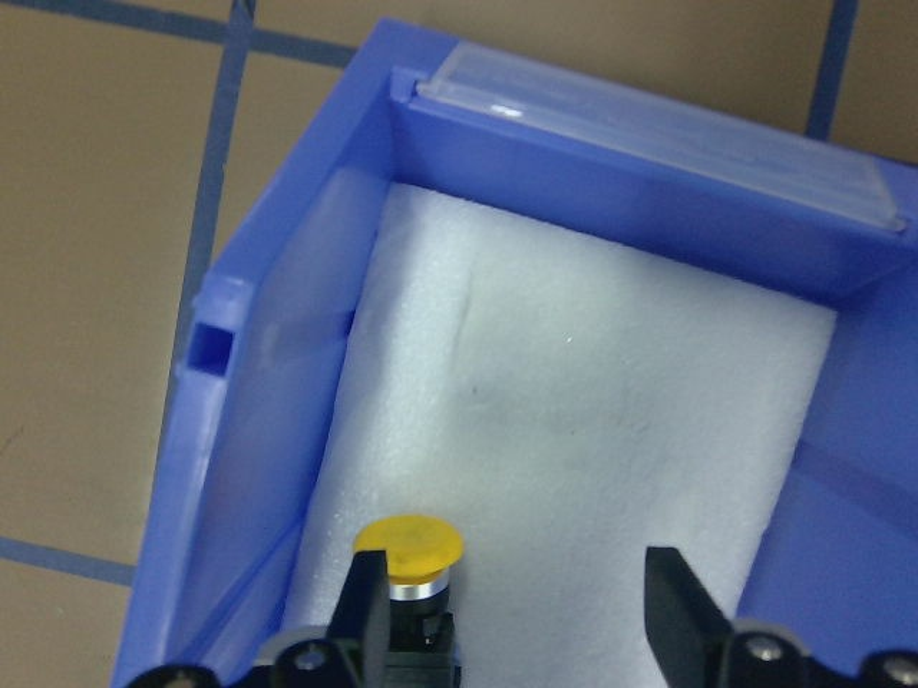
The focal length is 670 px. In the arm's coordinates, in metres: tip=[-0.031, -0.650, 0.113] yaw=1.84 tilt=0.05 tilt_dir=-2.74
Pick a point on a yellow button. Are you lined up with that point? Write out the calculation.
Yellow button: at (422, 545)
Spot straight below the gripper: (499, 483)
Offset right in the image ≈ -0.028 m
Offset up in the image ≈ -0.016 m
Image right, in the arm's axes = (cos(yaw), sin(yaw)) = (cos(1.84), sin(1.84)) = (-0.266, 0.964)
Image up, in the arm's axes = (-sin(yaw), cos(yaw)) = (-0.964, -0.266)
Move = offset right × image right + offset up × image up = -0.028 × (-0.266, 0.964) + (-0.016) × (-0.964, -0.266) = (0.023, -0.023) m
New position = tip + move = (-0.031, -0.650) + (0.023, -0.023) = (-0.008, -0.673) m
Distance to move = √(0.023² + (-0.023)²) = 0.033 m
Lined up (within 0.02 m)? 0.033 ≥ 0.02, so no
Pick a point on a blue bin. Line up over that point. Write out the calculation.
Blue bin: at (772, 208)
Spot straight below the gripper: (499, 483)
Offset right in the image ≈ 0.087 m
Offset up in the image ≈ 0.096 m
Image right, in the arm's axes = (cos(yaw), sin(yaw)) = (cos(1.84), sin(1.84)) = (-0.266, 0.964)
Image up, in the arm's axes = (-sin(yaw), cos(yaw)) = (-0.964, -0.266)
Move = offset right × image right + offset up × image up = 0.087 × (-0.266, 0.964) + 0.096 × (-0.964, -0.266) = (-0.116, 0.058) m
New position = tip + move = (-0.031, -0.650) + (-0.116, 0.058) = (-0.147, -0.592) m
Distance to move = √((-0.116)² + 0.058²) = 0.130 m
Lined up before moving (within 0.02 m)? 0.130 ≥ 0.02, so no
